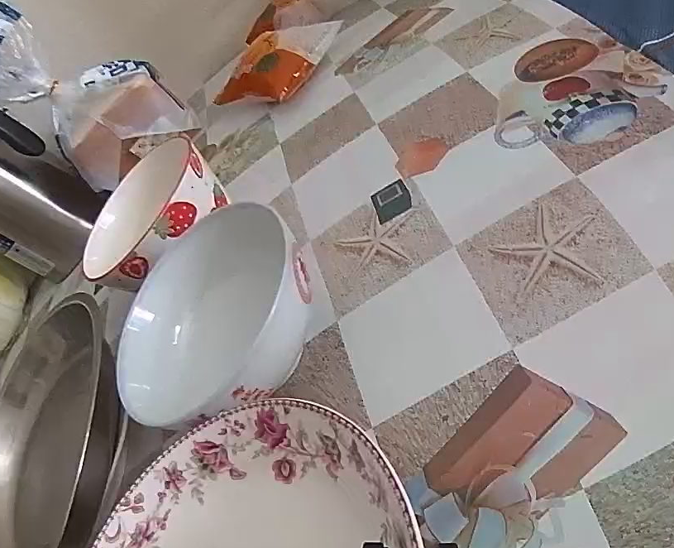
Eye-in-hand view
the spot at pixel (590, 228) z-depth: 19.7 cm
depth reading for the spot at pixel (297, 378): 24.5 cm
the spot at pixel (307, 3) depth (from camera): 46.1 cm
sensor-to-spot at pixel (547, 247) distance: 20.4 cm
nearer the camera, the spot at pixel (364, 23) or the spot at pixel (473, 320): the spot at pixel (473, 320)
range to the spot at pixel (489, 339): 19.7 cm
